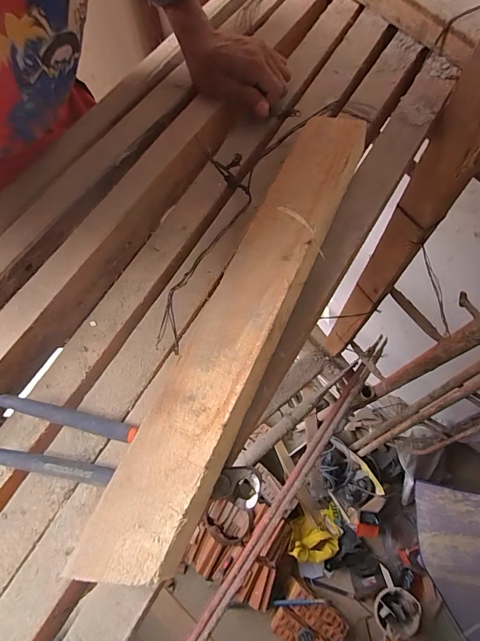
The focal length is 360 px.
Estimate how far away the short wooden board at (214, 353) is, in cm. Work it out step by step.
Edge pixels: (345, 118), (113, 583)
Real size ≈ 39.0 cm
Size in the image = sqrt((345 - 113)^2 + (583 - 118)^2) = 520 px
Depth = focal length * real size / size in the image = 360 * 39.0 / 520 = 27.0 cm
